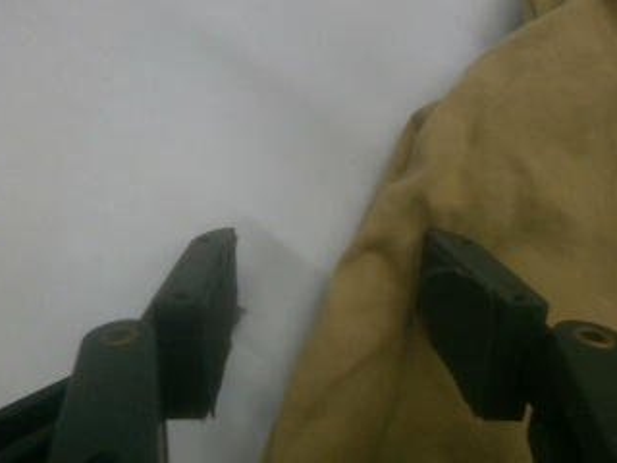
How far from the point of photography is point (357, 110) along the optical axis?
12.9 centimetres

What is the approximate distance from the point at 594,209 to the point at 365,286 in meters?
0.055

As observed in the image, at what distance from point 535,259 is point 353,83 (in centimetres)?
7.3

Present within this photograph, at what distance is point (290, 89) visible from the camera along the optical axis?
12.9 cm

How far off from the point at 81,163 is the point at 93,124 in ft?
0.041

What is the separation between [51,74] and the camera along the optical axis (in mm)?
123

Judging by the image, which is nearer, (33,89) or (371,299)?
(371,299)

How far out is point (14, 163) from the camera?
115 mm

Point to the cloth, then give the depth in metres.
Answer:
[558,193], 0.094 metres

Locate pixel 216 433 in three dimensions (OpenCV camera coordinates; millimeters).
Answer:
(-23, 50, 102)

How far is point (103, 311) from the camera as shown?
0.351ft

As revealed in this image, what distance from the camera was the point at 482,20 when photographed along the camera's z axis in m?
0.142

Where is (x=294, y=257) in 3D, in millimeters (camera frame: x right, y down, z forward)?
(-4, 7, 115)

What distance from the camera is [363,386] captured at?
88 mm

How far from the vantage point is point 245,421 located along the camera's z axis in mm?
103

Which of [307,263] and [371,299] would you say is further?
[307,263]

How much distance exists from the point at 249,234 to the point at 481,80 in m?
0.068

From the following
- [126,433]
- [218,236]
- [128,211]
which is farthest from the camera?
[128,211]
